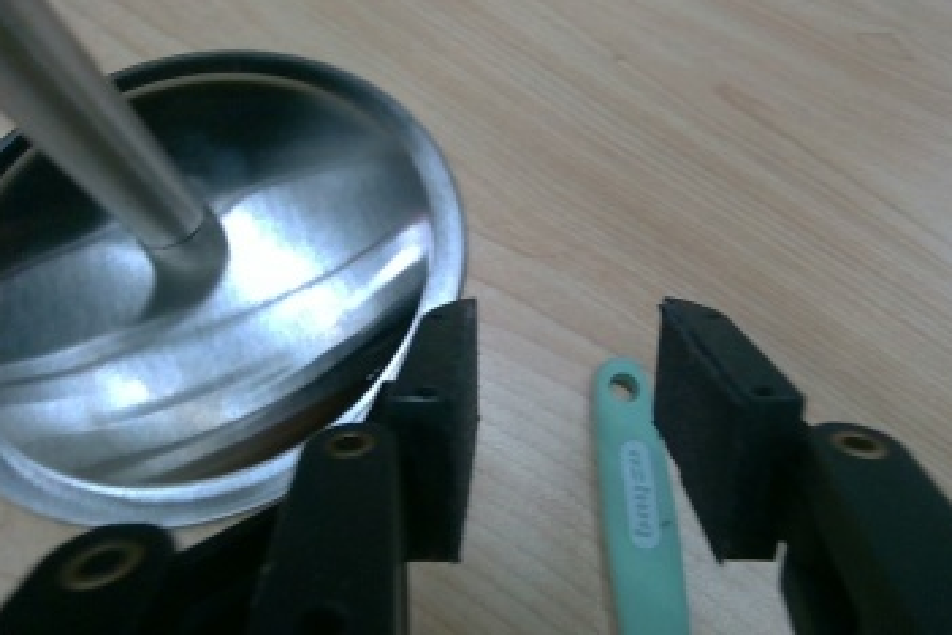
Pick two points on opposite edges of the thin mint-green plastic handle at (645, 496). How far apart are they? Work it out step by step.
Real size ~ 1.6 cm
Edge pixels: (603, 502), (670, 493)
Size in pixels = sqrt((670 - 603)**2 + (502 - 493)**2) = 68 px
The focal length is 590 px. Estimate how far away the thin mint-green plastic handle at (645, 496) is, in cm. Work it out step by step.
Distance from the camera = focal length * real size / size in pixels = 590 * 1.6 / 68 = 13.9 cm
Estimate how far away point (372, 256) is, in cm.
16.7
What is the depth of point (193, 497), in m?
0.14
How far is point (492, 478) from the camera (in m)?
0.15
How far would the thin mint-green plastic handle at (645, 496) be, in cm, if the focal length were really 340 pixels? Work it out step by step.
Distance from the camera = focal length * real size / size in pixels = 340 * 1.6 / 68 = 8.0 cm
